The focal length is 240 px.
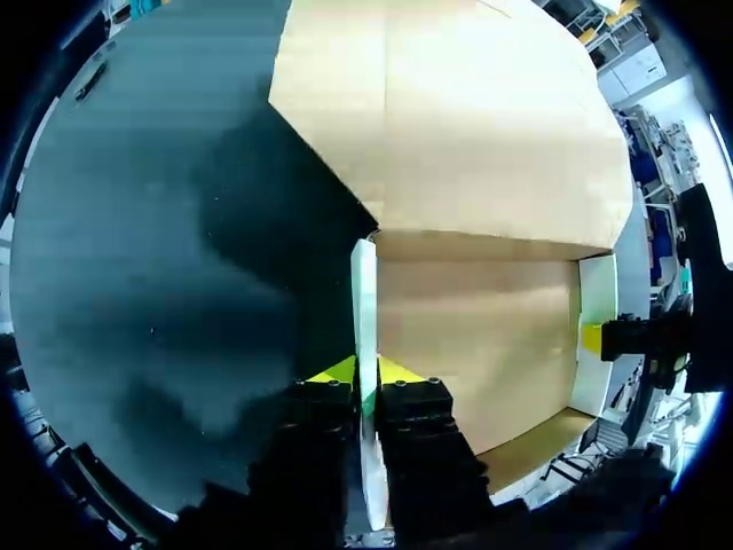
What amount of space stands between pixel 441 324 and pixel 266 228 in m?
0.098

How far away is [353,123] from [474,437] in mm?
175

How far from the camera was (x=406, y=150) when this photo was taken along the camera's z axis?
0.225 feet

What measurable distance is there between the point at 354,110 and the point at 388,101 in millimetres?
12

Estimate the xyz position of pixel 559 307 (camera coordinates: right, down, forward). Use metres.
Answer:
(0.142, 0.029, 0.137)

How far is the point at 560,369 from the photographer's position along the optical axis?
0.135m

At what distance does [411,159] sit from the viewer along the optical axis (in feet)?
0.230

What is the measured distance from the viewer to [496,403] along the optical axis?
120 millimetres

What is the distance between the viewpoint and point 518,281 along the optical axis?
0.129 meters

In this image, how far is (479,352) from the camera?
120 millimetres

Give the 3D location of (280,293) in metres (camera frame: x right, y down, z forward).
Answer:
(-0.040, 0.011, 0.104)

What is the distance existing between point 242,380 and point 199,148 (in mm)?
126

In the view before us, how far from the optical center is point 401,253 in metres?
0.105

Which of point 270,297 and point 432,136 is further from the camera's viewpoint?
point 270,297

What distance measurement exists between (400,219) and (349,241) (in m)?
0.041

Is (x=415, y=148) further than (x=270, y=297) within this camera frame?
No

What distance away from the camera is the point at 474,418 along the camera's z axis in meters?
0.116

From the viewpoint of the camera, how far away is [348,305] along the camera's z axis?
10.9cm

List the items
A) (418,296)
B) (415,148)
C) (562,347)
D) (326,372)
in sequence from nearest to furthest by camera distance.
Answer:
(415,148), (326,372), (418,296), (562,347)

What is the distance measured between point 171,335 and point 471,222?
0.146m

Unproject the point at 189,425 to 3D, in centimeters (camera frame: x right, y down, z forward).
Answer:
(-10.0, 8.8, 8.5)

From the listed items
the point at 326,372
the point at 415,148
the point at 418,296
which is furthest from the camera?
the point at 418,296

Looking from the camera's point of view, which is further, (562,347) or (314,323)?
(562,347)
